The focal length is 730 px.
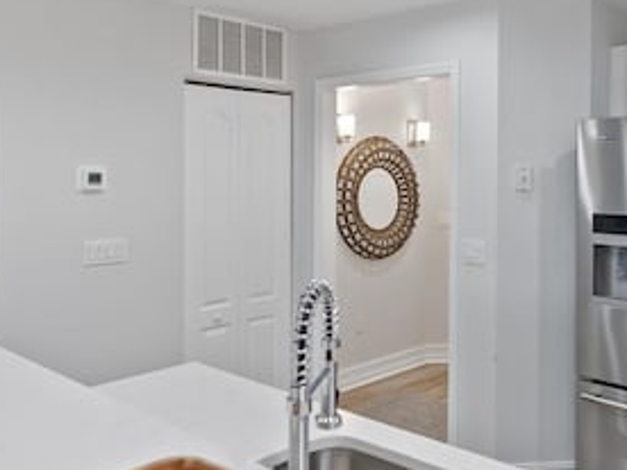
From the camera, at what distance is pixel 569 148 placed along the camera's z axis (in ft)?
10.9

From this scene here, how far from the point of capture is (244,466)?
142cm

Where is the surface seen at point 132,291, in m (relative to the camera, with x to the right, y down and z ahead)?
(-0.85, 0.27, 3.56)

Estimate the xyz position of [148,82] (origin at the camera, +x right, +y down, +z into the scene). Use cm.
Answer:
(-78, -73, 356)

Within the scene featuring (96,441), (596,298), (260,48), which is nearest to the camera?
(96,441)

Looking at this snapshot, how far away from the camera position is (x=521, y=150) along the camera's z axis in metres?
3.33

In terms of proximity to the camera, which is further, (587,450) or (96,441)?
(587,450)

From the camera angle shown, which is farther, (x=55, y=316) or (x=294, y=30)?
(x=294, y=30)

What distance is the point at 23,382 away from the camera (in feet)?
6.32

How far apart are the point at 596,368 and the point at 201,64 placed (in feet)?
7.89

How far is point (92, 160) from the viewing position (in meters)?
3.38

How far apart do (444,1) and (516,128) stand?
71 cm

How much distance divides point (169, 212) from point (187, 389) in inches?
67.2

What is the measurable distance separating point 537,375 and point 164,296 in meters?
1.85

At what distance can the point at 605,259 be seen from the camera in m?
3.06

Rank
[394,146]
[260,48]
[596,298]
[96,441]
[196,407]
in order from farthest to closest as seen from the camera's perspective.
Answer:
[394,146]
[260,48]
[596,298]
[196,407]
[96,441]

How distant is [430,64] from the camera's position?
11.7 feet

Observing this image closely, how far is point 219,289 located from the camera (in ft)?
12.9

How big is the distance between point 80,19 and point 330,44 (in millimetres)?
1359

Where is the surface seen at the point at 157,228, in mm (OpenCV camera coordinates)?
(-750, -34, 3633)

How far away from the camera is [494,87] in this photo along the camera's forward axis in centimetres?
331

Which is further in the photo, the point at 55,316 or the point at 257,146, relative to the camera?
the point at 257,146

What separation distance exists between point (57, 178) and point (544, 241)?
7.25ft
